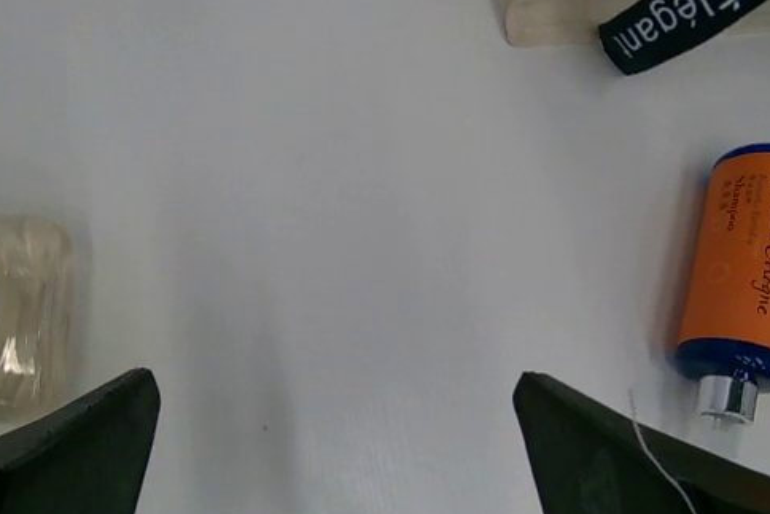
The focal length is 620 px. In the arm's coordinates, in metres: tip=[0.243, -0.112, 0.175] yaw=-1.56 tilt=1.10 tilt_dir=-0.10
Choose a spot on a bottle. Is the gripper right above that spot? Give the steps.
Bottle: pixel (737, 344)
Going straight down, the gripper lands at: (268, 421)
Gap right in the picture ≈ 0.234 m
Gap up in the picture ≈ 0.041 m
Picture right, in the arm's axes = (cos(yaw), sin(yaw)) = (cos(-1.56), sin(-1.56)) = (0.011, -1.000)
Picture up, in the arm's axes = (-sin(yaw), cos(yaw)) = (1.000, 0.011)
Move = gap right · picture right + gap up · picture up = 0.234 · (0.011, -1.000) + 0.041 · (1.000, 0.011) = (0.044, -0.234) m
New position = tip + move = (0.243, -0.112) + (0.044, -0.234) = (0.287, -0.346) m
Length of the move = √(0.044² + (-0.234)²) = 0.238 m
Lined up (within 0.02 m)? 0.238 ≥ 0.02, so no
